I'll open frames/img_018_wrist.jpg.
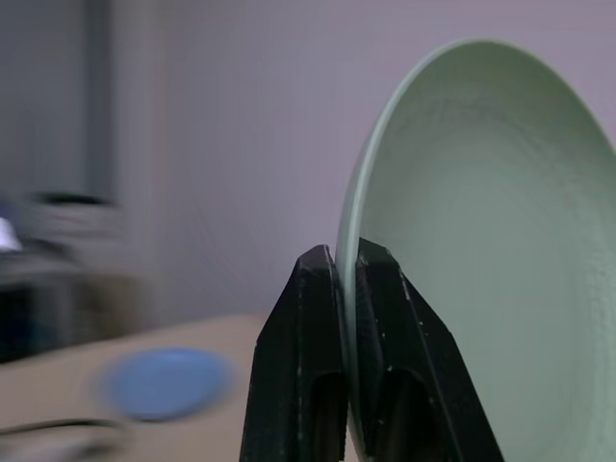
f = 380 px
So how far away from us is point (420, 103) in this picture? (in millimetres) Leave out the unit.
117

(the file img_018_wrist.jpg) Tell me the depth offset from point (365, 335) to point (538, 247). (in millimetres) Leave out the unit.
95

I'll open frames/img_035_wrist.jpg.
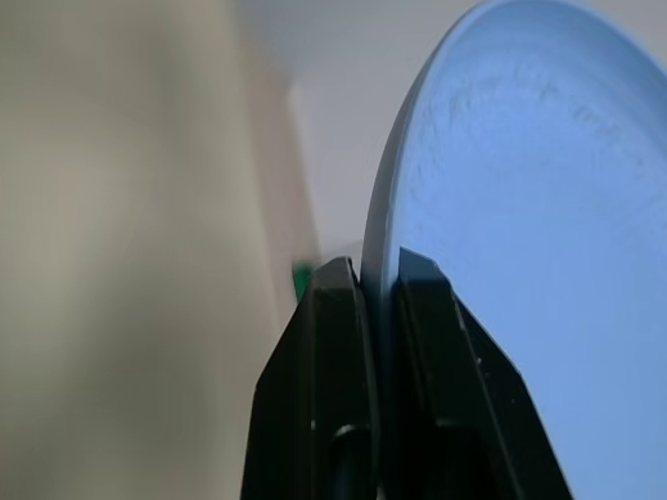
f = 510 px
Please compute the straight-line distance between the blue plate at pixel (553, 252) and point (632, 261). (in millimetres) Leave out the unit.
46

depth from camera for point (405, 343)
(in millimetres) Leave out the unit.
68

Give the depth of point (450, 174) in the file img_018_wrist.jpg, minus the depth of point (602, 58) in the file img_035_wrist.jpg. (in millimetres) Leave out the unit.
-40

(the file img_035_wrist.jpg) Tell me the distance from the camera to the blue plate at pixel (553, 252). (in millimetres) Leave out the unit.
155

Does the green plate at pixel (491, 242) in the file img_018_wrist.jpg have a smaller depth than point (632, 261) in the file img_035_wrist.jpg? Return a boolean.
true

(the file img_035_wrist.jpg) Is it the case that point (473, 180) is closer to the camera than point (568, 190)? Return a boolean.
true

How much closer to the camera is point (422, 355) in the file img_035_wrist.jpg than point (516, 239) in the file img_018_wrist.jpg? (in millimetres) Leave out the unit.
89

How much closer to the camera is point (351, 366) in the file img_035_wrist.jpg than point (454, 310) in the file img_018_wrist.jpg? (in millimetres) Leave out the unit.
65

